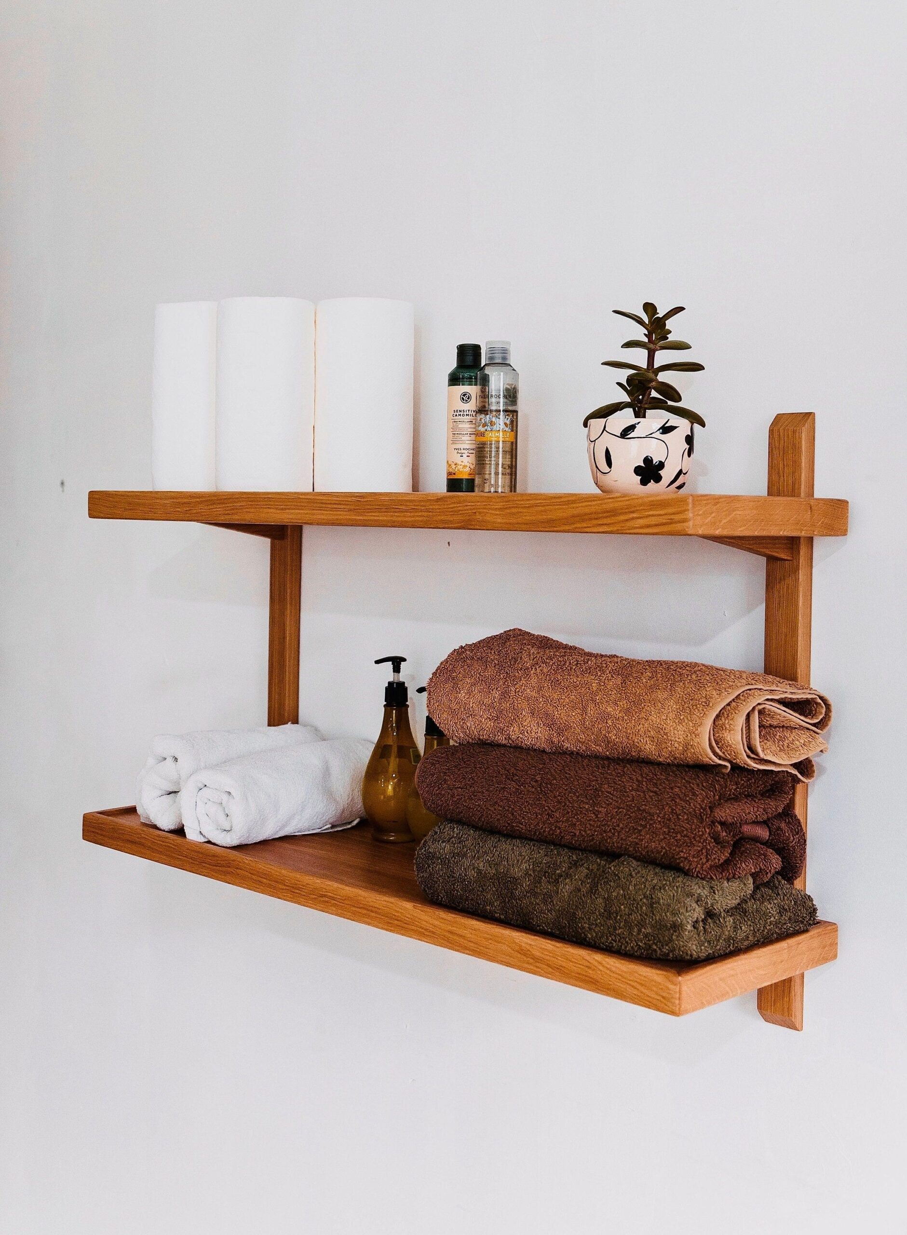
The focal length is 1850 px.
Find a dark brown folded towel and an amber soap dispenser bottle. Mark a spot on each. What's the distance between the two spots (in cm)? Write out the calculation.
Dark brown folded towel: at (605, 897), depth ~ 178.3 cm
Amber soap dispenser bottle: at (391, 762), depth ~ 217.4 cm
Offset in the image plane ~ 24.0 cm
Depth offset = 217.4 - 178.3 = 39.1 cm
Straight-line distance = sqrt(offset in the image plane**2 + depth offset**2) = sqrt(24.0**2 + 39.1**2) = 45.9 cm
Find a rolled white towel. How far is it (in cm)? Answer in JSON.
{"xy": [277, 792], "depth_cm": 215.6}
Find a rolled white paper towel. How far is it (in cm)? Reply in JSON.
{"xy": [265, 393], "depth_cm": 214.5}
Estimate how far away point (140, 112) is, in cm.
260.0
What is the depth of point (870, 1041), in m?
1.886
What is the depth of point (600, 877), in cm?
179.5
